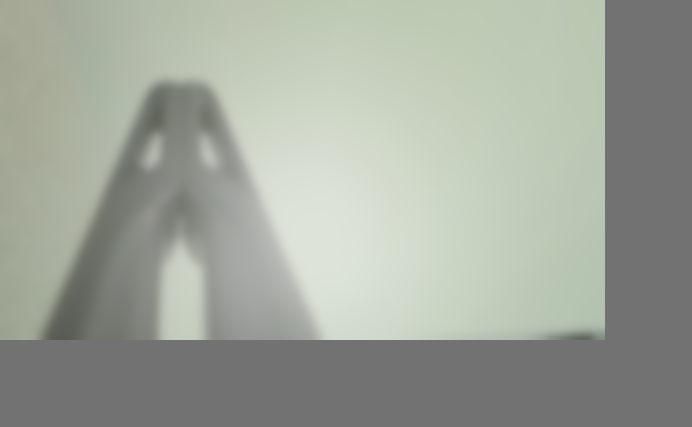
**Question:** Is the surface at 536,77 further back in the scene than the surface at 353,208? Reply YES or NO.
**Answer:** NO

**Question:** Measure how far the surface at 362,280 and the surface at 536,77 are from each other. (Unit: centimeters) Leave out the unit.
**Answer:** 50.4

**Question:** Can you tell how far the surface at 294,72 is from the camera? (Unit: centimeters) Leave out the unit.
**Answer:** 83.1

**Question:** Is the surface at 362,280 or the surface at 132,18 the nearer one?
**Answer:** surface at 132,18

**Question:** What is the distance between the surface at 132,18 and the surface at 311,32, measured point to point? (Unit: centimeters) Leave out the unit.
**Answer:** 25.8

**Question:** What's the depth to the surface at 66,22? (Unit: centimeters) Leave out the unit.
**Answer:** 71.7

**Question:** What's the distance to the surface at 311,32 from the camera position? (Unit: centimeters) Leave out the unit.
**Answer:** 79.0

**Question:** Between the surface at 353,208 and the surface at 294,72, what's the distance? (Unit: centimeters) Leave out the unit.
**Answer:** 31.0

